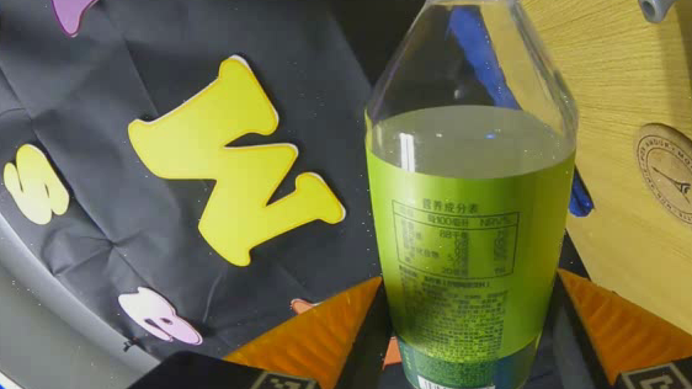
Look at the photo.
1. How far apart are the surface at (514, 312) and the surface at (315, 174) in real space, point to point? [millimeters] Reply in plain English.
The straight-line distance between the surface at (514, 312) and the surface at (315, 174) is 519 mm.
2. Verify: the surface at (627, 368) has smaller depth from the camera than the surface at (315, 174).
yes
3. What's the distance to the surface at (464, 160) from the camera position? [millimeters] Reply in plain English.
From the viewpoint of this photo, the surface at (464, 160) is 84 mm away.
4. how far the surface at (408, 208) from the surface at (624, 64)
[millimeters] Reply in plain English.
Measured in 3D, the distance from the surface at (408, 208) to the surface at (624, 64) is 215 mm.
